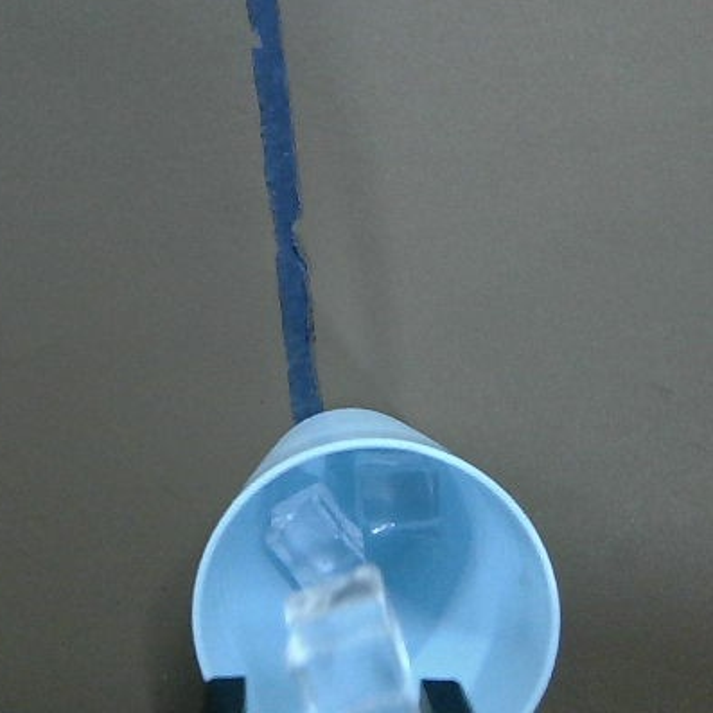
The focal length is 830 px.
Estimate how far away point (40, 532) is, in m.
0.264
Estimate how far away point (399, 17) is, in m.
0.249
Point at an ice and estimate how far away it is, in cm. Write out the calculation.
Position in the image: (318, 543)
Endpoints: (282, 561), (344, 515)
Size in pixels = √((344 - 282)² + (561 - 515)²) = 77 px
Actual size ≈ 2.3 cm
Distance from the camera = focal length × actual size / size in pixels = 830 × 2.3 / 77 = 24.8 cm
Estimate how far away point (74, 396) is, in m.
0.261
